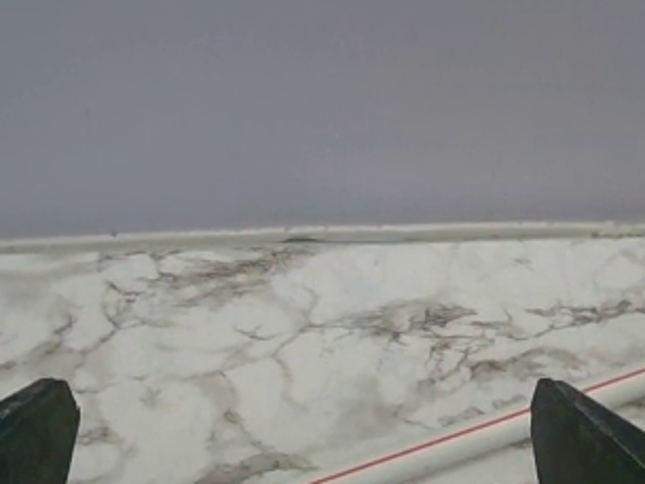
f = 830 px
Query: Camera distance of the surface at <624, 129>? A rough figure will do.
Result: 62 cm
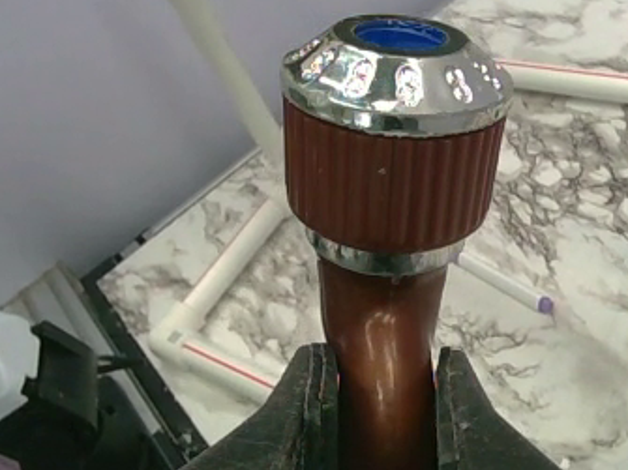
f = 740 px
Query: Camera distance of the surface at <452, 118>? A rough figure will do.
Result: 11 cm
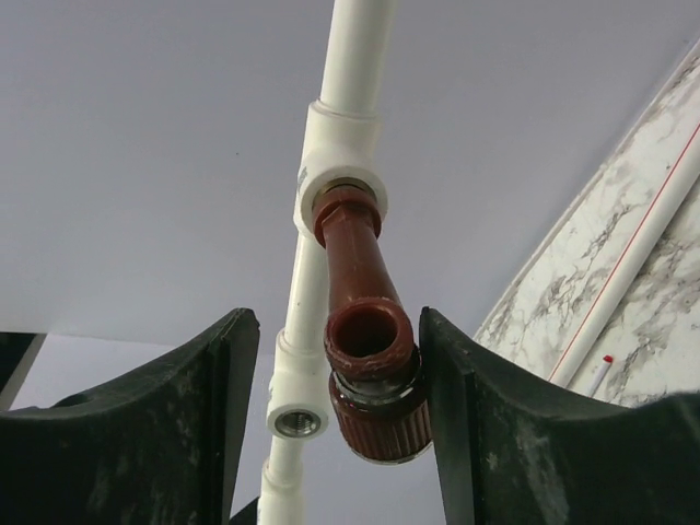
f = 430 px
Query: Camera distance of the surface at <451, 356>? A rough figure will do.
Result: 10 cm
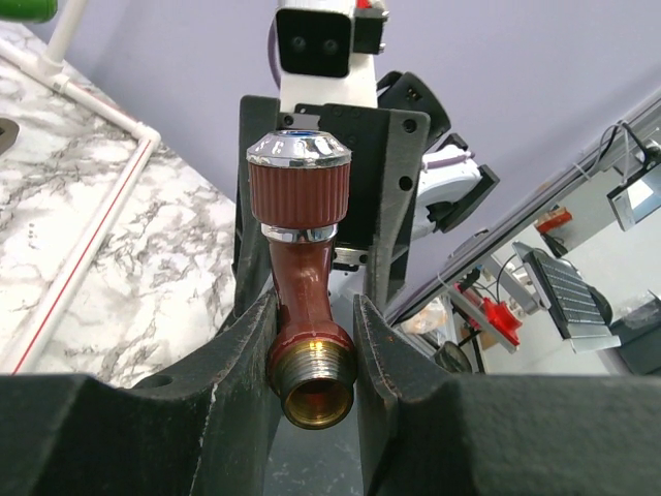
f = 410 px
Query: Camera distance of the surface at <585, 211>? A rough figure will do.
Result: 303 cm
